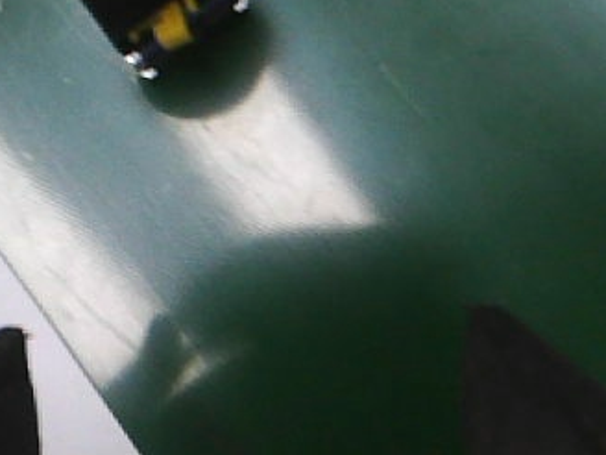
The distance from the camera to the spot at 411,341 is 20 centimetres.
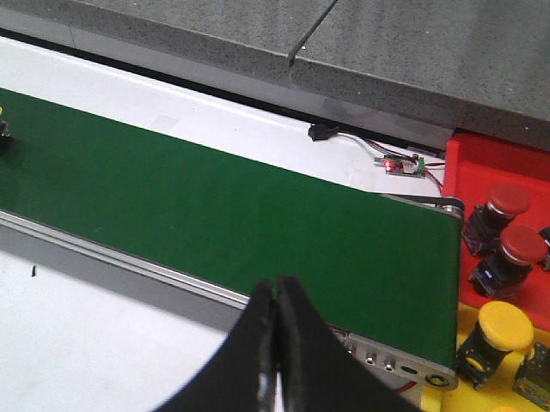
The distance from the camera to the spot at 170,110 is 60 centimetres.
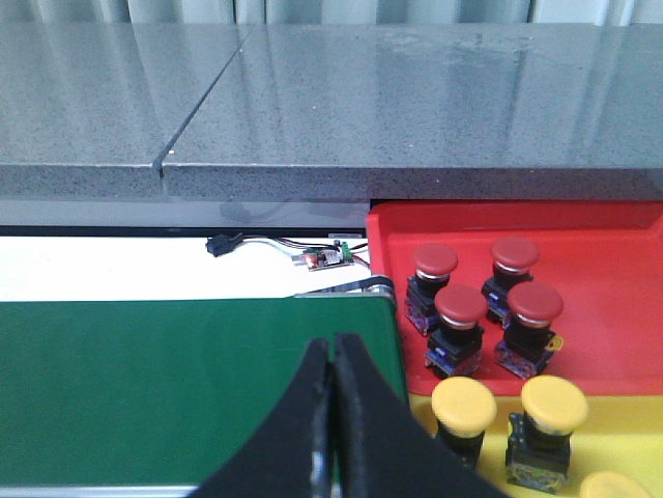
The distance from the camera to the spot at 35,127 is 60 centimetres.
